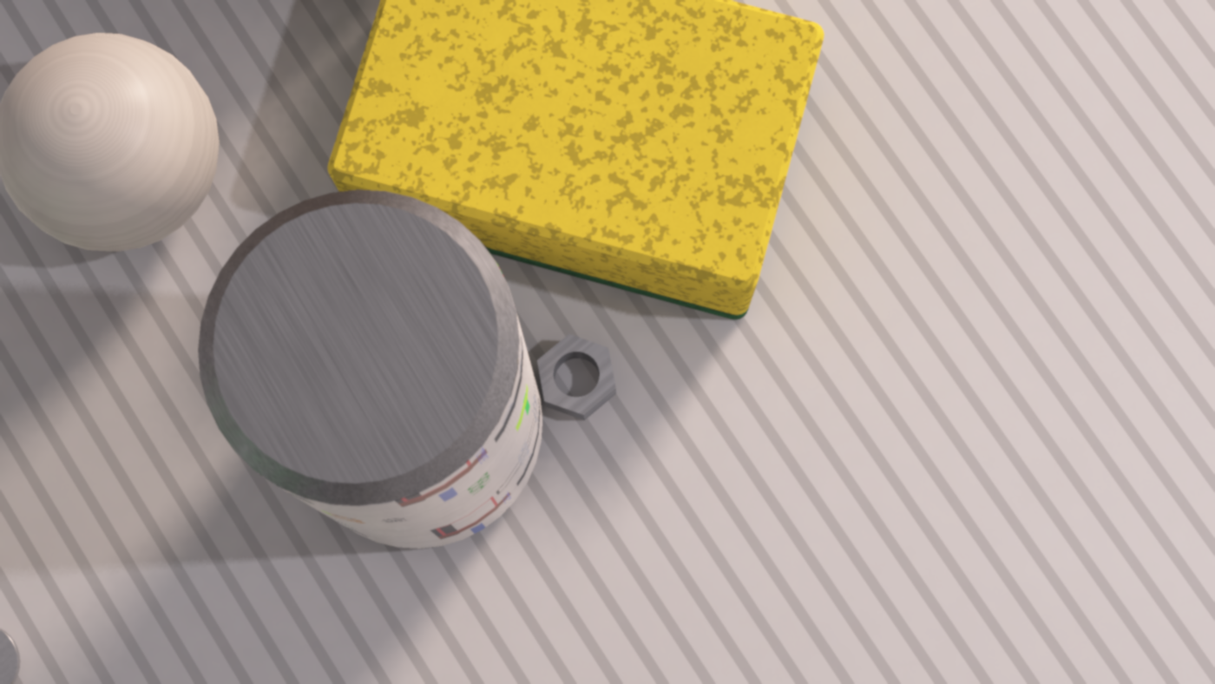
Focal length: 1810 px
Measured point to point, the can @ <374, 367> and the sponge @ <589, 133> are 11.9 cm apart.
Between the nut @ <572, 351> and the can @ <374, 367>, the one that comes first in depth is the can.
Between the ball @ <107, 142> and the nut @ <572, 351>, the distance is 13.0 cm.
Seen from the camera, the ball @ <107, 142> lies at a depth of 44.6 cm.
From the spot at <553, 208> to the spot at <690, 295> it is 4.6 cm.
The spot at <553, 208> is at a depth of 45.7 cm.
